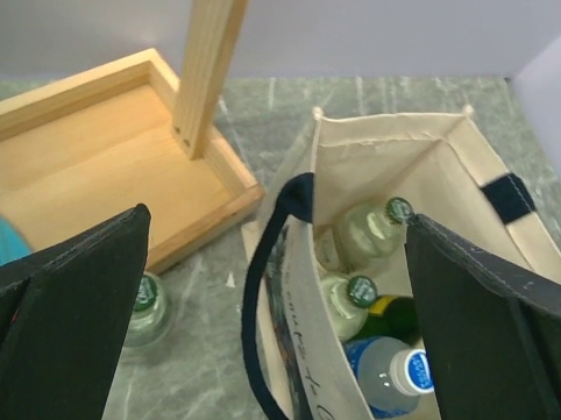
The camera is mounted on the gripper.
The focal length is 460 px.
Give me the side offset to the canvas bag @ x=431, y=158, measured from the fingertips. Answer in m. right by 0.129 meters
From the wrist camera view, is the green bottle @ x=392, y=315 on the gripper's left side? no
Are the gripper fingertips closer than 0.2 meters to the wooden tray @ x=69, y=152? no
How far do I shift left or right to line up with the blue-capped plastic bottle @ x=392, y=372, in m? right by 0.078 meters
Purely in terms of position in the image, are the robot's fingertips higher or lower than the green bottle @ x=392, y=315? higher
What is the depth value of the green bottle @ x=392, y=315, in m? 0.422 meters
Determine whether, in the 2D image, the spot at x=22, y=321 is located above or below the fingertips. below
